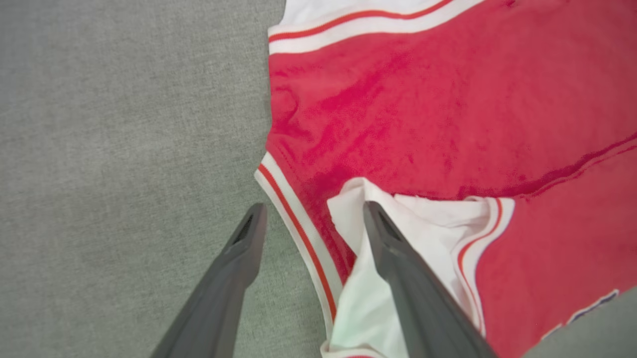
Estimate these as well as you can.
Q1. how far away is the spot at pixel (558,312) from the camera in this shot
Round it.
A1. 16cm

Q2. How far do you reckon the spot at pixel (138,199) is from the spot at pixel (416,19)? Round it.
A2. 23cm

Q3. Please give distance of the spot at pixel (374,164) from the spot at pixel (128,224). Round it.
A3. 17cm

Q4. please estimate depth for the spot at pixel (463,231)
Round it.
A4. 16cm

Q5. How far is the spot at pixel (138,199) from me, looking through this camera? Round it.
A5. 16cm

